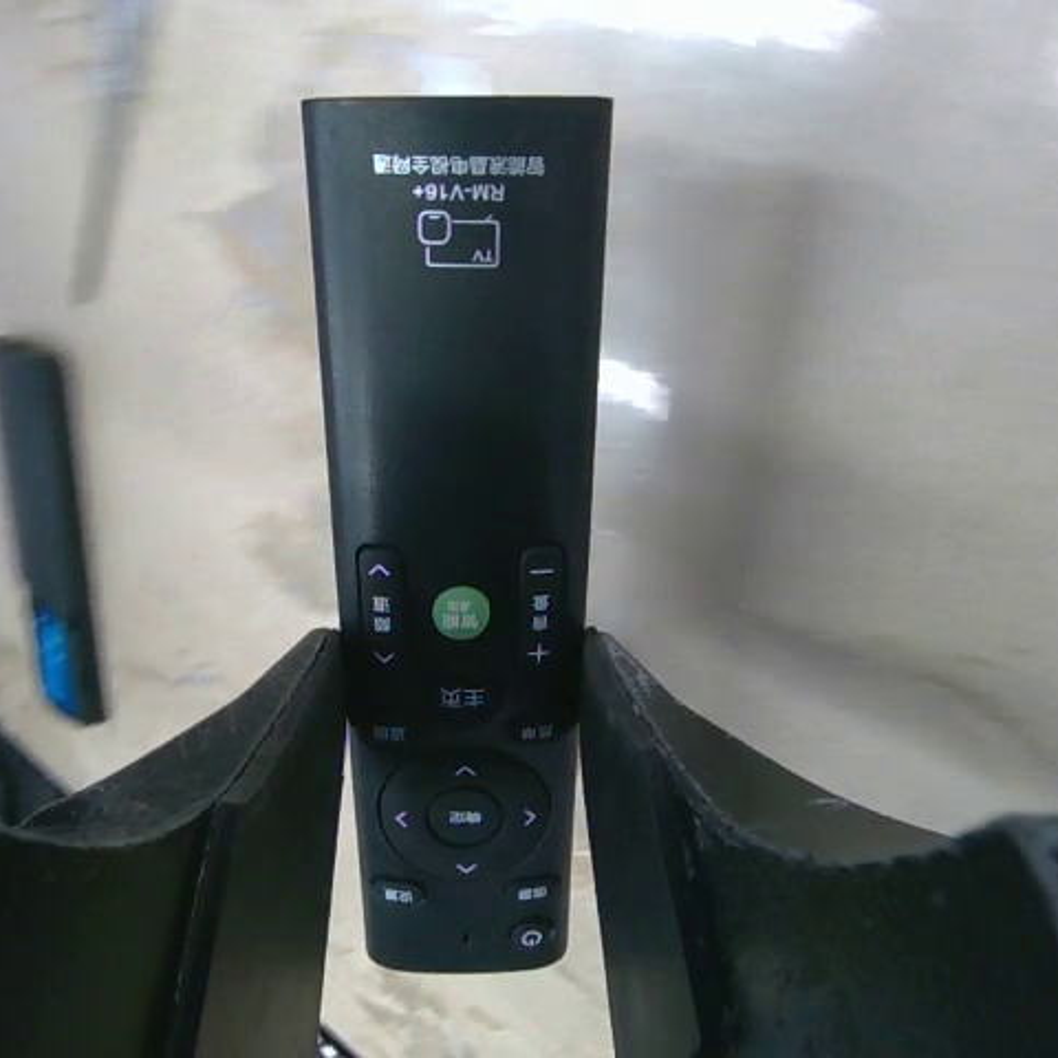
Prompt: With the gripper opened to 7 cm, will the black remote fit between the fingers?
Response: yep

Prompt: What's the range from the camera to the black remote?
Response: about 11.2 cm

